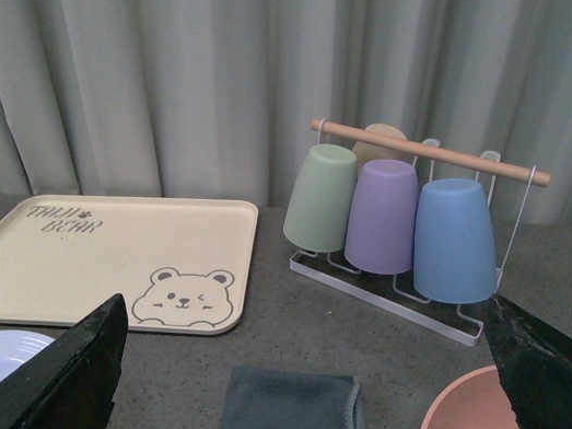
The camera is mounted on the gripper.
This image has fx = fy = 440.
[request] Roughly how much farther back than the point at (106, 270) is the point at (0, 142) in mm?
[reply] Just about 112 millimetres.
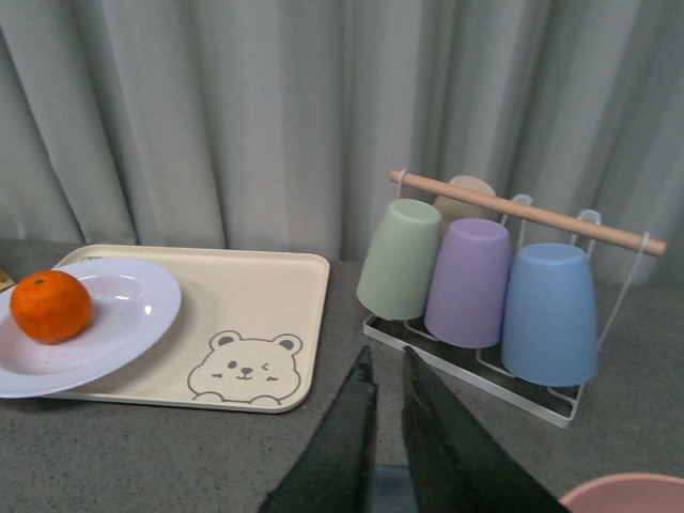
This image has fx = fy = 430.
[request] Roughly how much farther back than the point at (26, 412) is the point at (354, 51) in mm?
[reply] Just about 107 millimetres.
